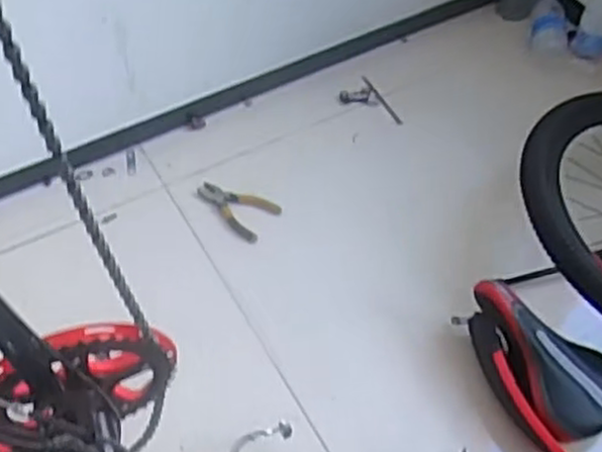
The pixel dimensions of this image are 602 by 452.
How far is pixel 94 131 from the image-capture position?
1.267 meters

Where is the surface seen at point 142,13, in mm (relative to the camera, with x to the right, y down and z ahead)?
(-259, -342, 1201)

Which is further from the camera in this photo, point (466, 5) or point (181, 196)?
point (466, 5)

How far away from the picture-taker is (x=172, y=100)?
1338 millimetres

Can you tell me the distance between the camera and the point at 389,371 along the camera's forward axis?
1147 mm

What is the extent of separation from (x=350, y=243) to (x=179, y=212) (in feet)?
1.005

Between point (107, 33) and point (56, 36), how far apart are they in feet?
0.311

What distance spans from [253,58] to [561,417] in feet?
2.597

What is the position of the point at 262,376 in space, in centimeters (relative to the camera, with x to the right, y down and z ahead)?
(-6.3, 23.4, 114.2)

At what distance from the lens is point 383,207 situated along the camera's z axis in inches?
51.51

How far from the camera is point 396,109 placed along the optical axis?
1.444m

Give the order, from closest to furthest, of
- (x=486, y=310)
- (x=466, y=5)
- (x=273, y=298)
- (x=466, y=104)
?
1. (x=486, y=310)
2. (x=273, y=298)
3. (x=466, y=104)
4. (x=466, y=5)

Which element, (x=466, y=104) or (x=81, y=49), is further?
(x=466, y=104)

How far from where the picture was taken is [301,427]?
1083mm

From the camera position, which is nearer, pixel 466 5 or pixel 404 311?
pixel 404 311

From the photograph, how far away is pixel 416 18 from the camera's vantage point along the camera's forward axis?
155.6 cm

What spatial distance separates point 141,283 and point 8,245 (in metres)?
0.259

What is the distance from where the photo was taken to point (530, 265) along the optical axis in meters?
1.180

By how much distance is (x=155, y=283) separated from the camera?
49.11 inches

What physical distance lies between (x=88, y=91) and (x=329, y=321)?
54.7 cm

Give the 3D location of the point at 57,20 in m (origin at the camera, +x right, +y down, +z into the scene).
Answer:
(-0.367, -0.307, 1.096)

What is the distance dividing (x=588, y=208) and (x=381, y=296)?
327mm

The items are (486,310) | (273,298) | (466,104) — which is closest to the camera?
(486,310)
